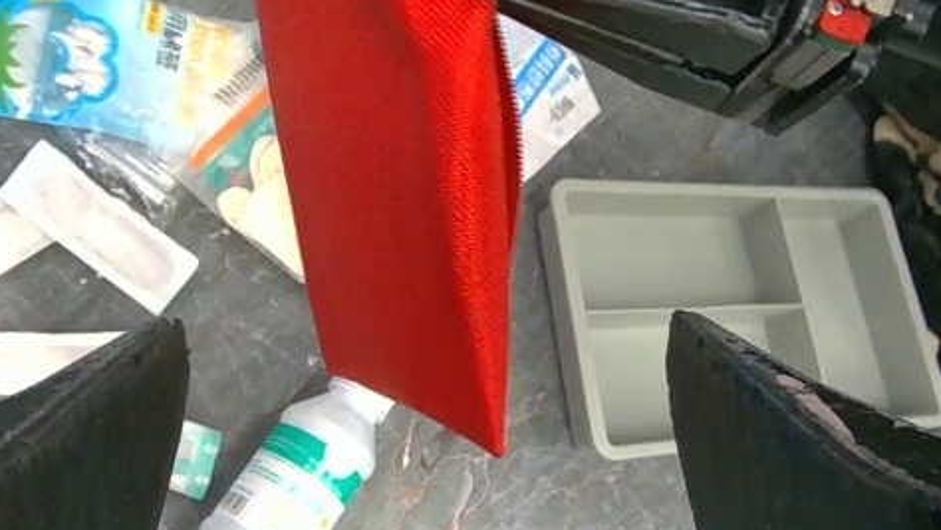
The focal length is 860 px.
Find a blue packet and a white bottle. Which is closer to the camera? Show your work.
Blue packet: at (96, 60), depth ~ 39.0 cm
White bottle: at (282, 503), depth ~ 33.7 cm
Depths: 33.7 < 39.0
Closer: white bottle
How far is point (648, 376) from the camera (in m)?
0.464
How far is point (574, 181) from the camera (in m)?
0.452
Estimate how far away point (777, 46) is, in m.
0.153
